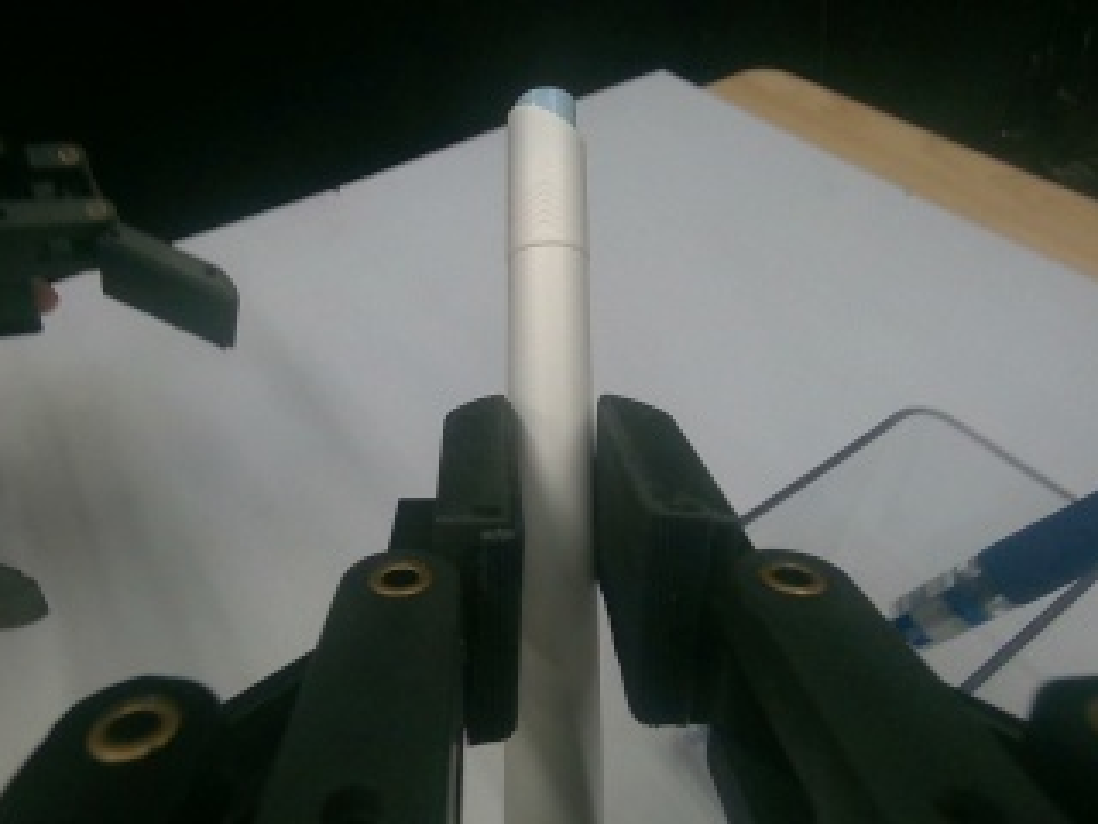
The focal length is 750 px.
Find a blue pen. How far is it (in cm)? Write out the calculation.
Pixel: (1085, 523)
Opposite edges: (1038, 520), (1069, 581)
Apparent size = √((1069 - 1038)² + (581 - 520)²) = 68 px
Real size ≈ 1.2 cm
Depth = focal length · real size / apparent size = 750 · 1.2 / 68 = 13.2 cm
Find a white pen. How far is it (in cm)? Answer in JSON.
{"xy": [554, 324], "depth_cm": 9.2}
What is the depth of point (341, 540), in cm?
27.0
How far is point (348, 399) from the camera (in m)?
0.32
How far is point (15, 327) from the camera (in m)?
0.21
